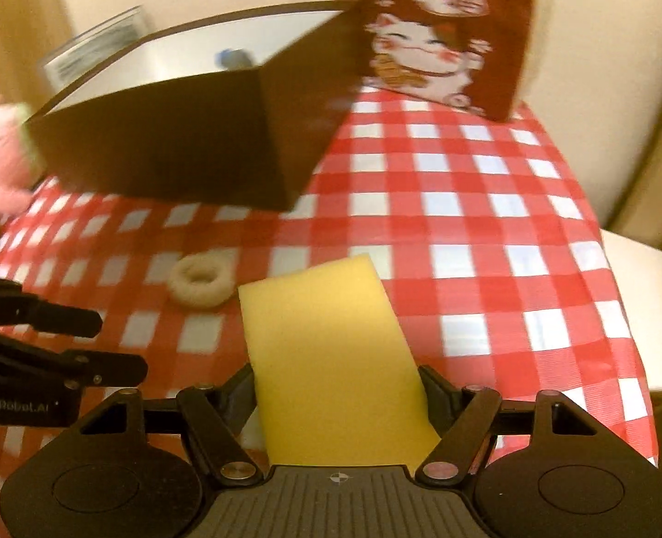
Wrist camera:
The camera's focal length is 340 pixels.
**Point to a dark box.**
[178, 140]

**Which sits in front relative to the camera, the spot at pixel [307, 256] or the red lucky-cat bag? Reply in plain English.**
The spot at pixel [307, 256] is nearer.

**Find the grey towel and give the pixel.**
I can't answer that: there isn't a grey towel in the photo.

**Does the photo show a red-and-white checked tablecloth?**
Yep.

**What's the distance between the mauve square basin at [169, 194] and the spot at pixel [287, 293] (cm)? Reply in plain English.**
I can't find the mauve square basin in this picture.

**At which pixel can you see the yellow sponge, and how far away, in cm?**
[335, 361], 12.8 centimetres

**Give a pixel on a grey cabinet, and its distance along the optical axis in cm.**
I don't see a grey cabinet.

